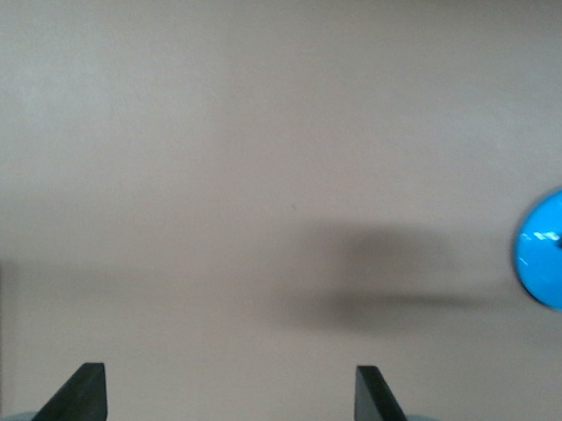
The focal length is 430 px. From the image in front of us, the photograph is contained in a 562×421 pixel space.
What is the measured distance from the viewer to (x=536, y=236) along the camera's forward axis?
1.491ft

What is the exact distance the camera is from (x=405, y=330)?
474 millimetres

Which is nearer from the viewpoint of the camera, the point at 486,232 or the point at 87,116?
the point at 87,116

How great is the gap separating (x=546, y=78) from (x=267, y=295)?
0.363 metres

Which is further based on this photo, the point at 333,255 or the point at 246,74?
the point at 333,255

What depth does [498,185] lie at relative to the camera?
454 mm

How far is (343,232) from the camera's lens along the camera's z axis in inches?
17.95

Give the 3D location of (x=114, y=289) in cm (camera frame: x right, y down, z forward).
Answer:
(-18.3, 8.8, 45.7)

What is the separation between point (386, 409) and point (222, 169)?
0.351m

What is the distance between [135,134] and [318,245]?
0.736ft

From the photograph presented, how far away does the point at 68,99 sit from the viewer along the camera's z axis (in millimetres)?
427

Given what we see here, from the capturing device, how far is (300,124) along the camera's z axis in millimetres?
438

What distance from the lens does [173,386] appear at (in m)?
0.475

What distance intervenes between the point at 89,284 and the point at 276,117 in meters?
0.271

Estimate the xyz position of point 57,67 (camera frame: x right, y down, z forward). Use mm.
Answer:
(-227, -146, 423)

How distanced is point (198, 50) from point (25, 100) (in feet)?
0.609

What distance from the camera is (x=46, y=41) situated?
1.375 feet

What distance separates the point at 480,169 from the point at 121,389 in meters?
0.464

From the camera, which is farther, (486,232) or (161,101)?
(486,232)

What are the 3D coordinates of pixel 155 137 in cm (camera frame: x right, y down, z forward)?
(-13.0, -7.5, 43.6)

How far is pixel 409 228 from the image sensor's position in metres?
0.457
